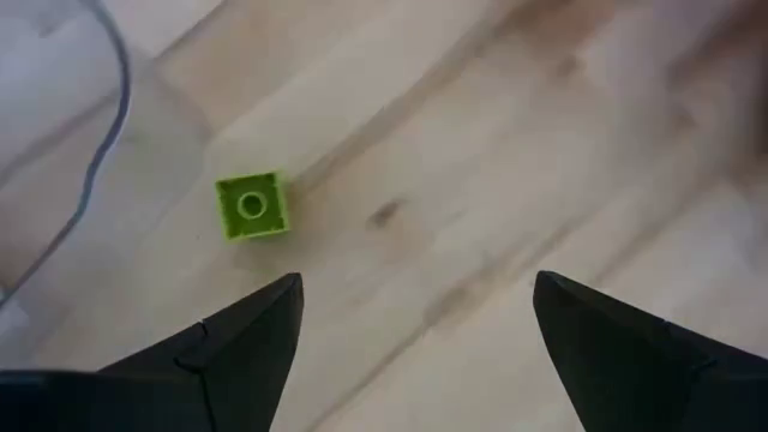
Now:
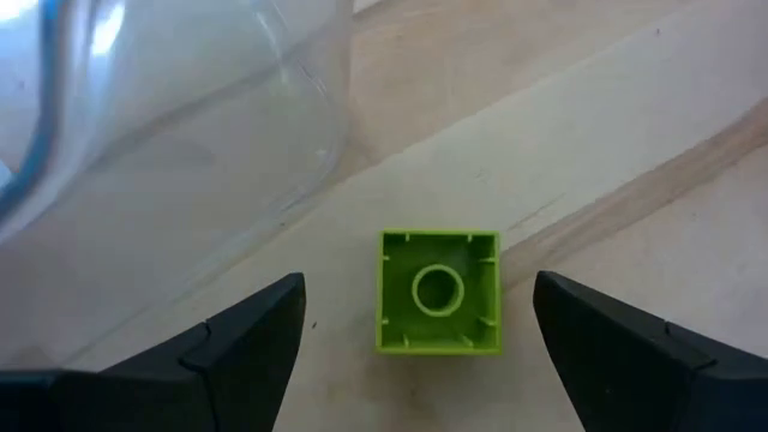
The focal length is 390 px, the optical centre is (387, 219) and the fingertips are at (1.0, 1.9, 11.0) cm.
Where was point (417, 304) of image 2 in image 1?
[241, 214]
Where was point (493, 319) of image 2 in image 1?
[280, 214]
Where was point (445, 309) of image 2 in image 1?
[258, 214]
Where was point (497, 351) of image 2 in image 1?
[289, 229]
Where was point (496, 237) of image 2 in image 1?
[275, 173]
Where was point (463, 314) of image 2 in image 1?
[269, 215]
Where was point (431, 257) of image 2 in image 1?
[245, 188]
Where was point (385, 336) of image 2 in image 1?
[230, 233]
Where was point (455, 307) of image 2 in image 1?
[262, 212]
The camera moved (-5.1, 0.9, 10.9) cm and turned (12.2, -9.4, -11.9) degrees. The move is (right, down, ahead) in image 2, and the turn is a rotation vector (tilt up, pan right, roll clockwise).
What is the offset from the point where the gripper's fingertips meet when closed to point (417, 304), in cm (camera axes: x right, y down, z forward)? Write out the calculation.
Match in image 1: (241, 214)
Lens distortion: small
Without the rotation = (241, 214) rotated by (-12.2, 9.4, 11.9) degrees = (304, 273)
Shift in x = 304 − 417 = -113 px
Pixels from centre = 304 − 387 = -83 px
Depth = (focal length × move right − pixels from centre × move ahead) / shift = (390 × (-5.1) − (-83) × 10.9) / (-113) = (-1989 − (-904.7)) / (-113) = -1084.3 / (-113) = 9.6 cm
Right of the camera = (x − centre x) × depth / focal length = (417 − 387) × 9.6 / 390 = 0.7 cm
Down from the camera = (y − centre y) × depth / focal length = (304 − 219) × 9.6 / 390 = 2.1 cm
Offset = (right, down, depth) − fingertips = (0.7, 2.1, 9.6) − (1.0, 1.9, 11.0) = (-0.3, 0.2, -1.4) cm
Between the fingers? yes
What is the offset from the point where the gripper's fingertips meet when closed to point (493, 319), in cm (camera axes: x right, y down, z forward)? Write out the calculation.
Match in image 1: (280, 214)
Lens distortion: small
Without the rotation = (280, 214) rotated by (-12.2, 9.4, 11.9) degrees = (340, 281)
Shift in x = 340 − 493 = -153 px
Pixels from centre = 340 − 387 = -47 px
Depth = (focal length × move right − pixels from centre × move ahead) / shift = (390 × (-5.1) − (-47) × 10.9) / (-153) = (-1989 − (-512.3)) / (-153) = -1476.7 / (-153) = 9.7 cm
Right of the camera = (x − centre x) × depth / focal length = (493 − 387) × 9.7 / 390 = 2.6 cm
Down from the camera = (y − centre y) × depth / focal length = (319 − 219) × 9.7 / 390 = 2.5 cm
Offset = (right, down, depth) − fingertips = (2.6, 2.5, 9.7) − (1.0, 1.9, 11.0) = (1.6, 0.6, -1.3) cm
Between the fingers? yes
